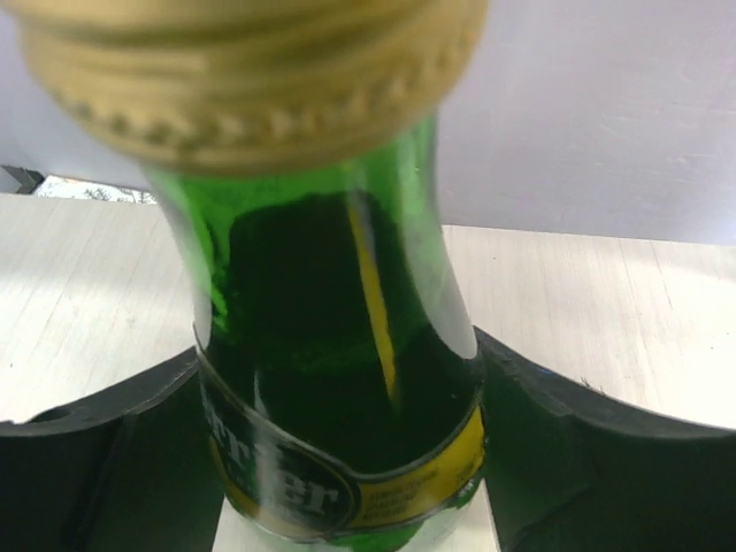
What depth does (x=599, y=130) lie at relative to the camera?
0.224 m

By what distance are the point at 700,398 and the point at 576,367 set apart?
0.052 m

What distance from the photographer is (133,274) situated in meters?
0.224

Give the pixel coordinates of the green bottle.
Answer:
[334, 345]

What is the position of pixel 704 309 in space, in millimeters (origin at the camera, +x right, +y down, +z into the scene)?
(164, 14, 212)

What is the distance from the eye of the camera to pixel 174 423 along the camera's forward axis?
0.092m

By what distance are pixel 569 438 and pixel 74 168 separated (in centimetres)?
37.4

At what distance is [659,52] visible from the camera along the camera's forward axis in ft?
0.625

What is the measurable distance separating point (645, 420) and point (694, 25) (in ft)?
0.618

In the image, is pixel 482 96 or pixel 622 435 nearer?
pixel 622 435

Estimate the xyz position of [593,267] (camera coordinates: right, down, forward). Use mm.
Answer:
(118, -7, 226)

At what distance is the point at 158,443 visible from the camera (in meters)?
0.085

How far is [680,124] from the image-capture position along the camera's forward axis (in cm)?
21.0

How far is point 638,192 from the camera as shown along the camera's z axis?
243 mm

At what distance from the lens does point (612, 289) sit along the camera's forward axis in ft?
0.718

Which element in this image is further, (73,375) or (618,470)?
(73,375)

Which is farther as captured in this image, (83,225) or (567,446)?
(83,225)

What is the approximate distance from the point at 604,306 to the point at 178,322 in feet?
0.660
